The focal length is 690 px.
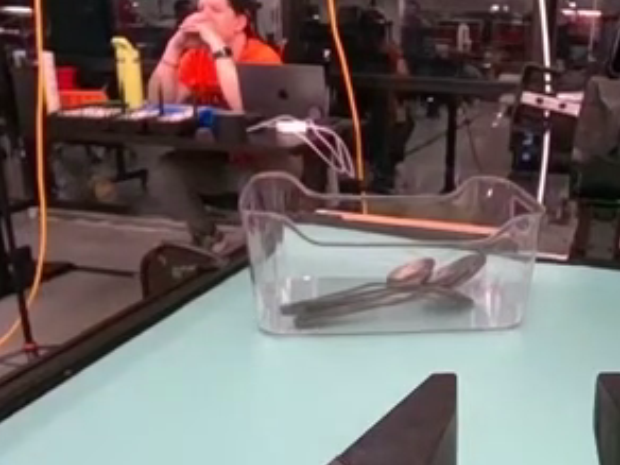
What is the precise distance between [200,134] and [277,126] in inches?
10.12

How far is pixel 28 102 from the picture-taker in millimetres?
2582

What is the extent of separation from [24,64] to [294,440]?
2.403 meters

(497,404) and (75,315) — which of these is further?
(75,315)

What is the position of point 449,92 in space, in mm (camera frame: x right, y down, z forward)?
(728, -728, 3553)

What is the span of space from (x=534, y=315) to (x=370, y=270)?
168mm

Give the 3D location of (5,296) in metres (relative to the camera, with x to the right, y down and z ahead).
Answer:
(-1.248, 0.278, 3.214)

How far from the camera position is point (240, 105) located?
8.790 ft

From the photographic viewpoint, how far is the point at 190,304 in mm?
660

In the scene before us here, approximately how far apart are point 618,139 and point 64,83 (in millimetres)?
2806

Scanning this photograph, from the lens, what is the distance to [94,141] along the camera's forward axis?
269.5 centimetres

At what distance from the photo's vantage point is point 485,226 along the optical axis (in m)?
0.645

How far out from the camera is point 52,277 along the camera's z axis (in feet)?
11.095

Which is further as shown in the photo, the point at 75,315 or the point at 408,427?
the point at 75,315

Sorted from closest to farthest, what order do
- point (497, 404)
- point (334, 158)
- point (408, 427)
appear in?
point (408, 427) < point (497, 404) < point (334, 158)

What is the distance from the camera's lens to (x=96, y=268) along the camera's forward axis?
3.443m

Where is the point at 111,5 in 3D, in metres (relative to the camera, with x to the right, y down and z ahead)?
(-1.038, -1.230, 4.147)

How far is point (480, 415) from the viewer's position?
45.3 cm

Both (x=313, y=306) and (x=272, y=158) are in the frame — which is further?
(x=272, y=158)

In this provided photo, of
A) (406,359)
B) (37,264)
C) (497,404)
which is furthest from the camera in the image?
(37,264)

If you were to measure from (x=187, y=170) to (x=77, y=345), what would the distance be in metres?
2.380

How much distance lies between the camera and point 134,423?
46.4 centimetres

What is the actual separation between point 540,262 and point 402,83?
298.2cm
